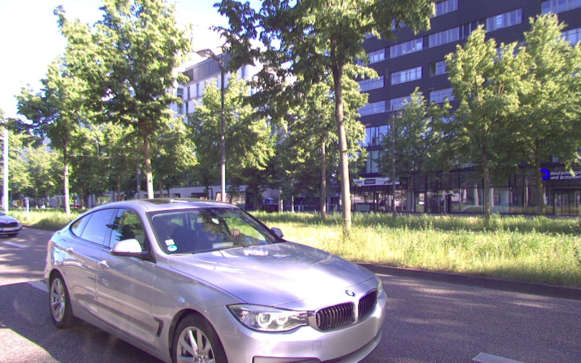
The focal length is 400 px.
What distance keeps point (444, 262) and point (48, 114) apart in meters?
23.8

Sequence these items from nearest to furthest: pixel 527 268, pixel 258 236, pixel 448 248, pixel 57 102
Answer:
1. pixel 258 236
2. pixel 527 268
3. pixel 448 248
4. pixel 57 102

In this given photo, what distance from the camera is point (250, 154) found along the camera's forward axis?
33.2 meters

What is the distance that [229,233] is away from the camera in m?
4.46

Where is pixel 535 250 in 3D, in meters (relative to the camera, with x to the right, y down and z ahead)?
(4.55, 1.25, 7.14)

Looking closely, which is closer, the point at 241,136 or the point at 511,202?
the point at 241,136

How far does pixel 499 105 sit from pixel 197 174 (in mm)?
40468

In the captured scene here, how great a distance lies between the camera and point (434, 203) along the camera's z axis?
4557 cm

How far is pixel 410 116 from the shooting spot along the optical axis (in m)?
32.0

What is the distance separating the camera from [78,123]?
78.2 ft

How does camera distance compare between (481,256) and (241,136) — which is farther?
(241,136)

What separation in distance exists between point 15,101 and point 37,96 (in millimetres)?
2367

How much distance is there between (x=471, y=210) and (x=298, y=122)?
29.7 metres

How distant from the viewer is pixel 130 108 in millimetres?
16321

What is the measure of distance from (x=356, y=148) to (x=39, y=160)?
59338 mm

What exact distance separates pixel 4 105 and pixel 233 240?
43.5 m

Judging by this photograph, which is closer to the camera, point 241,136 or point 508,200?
point 241,136

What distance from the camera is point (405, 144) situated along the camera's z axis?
104 ft

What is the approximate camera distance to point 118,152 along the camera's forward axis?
1705 inches

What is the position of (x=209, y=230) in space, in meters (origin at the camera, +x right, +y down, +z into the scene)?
(-0.93, 0.56, 4.68)

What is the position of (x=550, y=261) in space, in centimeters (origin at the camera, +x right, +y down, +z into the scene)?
(461, 138, 680)

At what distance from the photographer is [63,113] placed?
22.1m

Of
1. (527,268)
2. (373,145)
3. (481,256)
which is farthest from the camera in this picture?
(373,145)
